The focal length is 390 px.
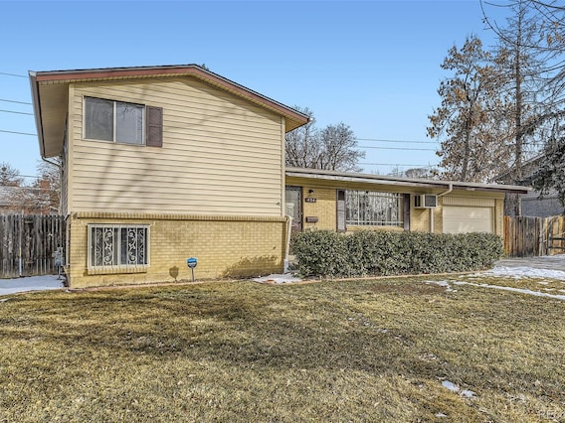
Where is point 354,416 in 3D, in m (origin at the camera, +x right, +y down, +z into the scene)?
(0.48, 1.36, 2.60)

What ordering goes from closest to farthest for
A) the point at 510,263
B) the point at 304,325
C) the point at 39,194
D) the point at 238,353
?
the point at 238,353 < the point at 304,325 < the point at 510,263 < the point at 39,194

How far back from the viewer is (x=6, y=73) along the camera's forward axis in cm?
2346

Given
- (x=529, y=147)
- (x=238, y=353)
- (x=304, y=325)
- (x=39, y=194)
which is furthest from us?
(x=39, y=194)

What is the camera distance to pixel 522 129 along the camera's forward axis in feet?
36.8

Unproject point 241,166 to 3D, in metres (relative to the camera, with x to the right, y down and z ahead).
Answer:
(-1.01, -1.10, 9.56)

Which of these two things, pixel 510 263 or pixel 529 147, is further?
pixel 529 147

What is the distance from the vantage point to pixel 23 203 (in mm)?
25510

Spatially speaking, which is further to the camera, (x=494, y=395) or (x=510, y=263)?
(x=510, y=263)

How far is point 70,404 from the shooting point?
8.90ft

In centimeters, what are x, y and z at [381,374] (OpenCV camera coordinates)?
(83, 137, 328)

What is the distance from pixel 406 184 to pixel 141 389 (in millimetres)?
11866

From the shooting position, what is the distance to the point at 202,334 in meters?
4.41

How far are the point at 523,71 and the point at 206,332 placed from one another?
19.9ft

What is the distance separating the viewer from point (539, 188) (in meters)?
16.2

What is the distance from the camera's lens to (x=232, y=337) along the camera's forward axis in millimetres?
4300

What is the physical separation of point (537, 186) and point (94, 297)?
16.9 meters

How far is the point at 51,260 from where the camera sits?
10.0 metres

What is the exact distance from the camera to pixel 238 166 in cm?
951

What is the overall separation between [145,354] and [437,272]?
27.1ft

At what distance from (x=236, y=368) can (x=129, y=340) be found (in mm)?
1445

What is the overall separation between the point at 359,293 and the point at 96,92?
6584mm
